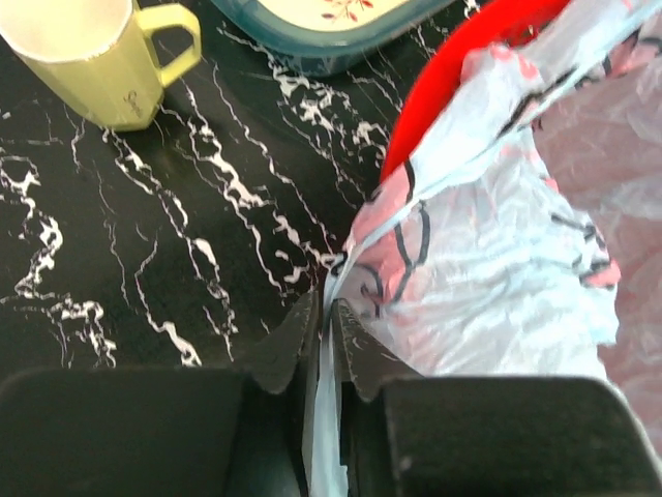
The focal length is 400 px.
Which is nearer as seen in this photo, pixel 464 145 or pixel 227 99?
pixel 464 145

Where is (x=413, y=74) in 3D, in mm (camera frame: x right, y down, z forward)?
(80, -178, 400)

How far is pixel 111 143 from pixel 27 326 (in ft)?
0.541

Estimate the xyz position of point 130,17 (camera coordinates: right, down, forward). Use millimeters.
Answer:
(-128, -150, 254)

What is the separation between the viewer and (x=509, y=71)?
150mm

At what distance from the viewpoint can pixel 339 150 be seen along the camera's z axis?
375 millimetres

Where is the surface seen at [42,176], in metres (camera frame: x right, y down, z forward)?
(-0.245, -0.064, 0.338)

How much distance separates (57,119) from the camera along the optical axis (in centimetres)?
34.9

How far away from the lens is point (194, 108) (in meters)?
0.366

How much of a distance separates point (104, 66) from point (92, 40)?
0.031m

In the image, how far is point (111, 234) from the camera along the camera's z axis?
0.336 m

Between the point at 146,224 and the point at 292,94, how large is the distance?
0.177 meters

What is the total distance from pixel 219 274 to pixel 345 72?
22.7cm

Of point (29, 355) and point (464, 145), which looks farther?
point (29, 355)

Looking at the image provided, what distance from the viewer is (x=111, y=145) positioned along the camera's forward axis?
0.350 meters

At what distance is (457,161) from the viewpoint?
0.480 ft

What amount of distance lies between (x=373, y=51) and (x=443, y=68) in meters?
0.249

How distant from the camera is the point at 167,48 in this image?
37.2 centimetres

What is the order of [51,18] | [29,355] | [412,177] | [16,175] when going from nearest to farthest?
[412,177]
[51,18]
[29,355]
[16,175]

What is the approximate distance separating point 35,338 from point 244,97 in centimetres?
26.7

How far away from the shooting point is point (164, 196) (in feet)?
1.139

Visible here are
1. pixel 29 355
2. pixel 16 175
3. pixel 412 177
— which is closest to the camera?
pixel 412 177
